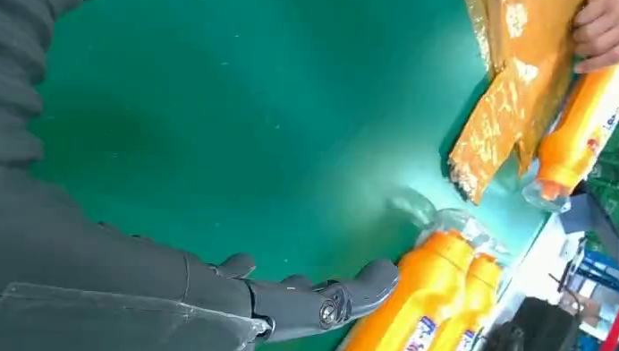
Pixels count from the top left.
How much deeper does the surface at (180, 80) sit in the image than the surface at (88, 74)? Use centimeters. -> That's about 2.8cm.
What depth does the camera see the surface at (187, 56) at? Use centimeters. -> I'd say 19.8cm.
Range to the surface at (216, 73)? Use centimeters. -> I'd estimate 21.2cm.
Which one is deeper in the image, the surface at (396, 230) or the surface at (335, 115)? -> My answer is the surface at (396, 230).
